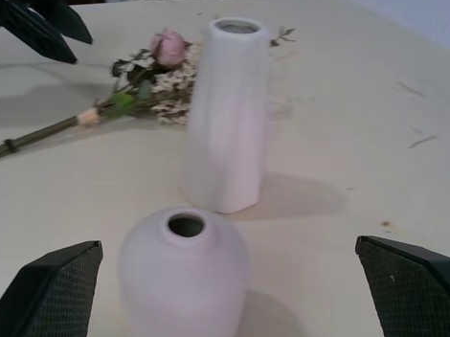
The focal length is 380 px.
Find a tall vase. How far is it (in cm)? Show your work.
Location: (223, 164)
Endpoints: (191, 111), (265, 119)
Size in the image = sqrt((265 - 191)**2 + (119 - 111)**2) = 74 px
Real size ~ 5.7 cm
Depth = focal length * real size / size in the image = 380 * 5.7 / 74 = 29.3 cm
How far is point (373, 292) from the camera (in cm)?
9.4
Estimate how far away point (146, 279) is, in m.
0.187
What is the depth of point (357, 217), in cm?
34.2
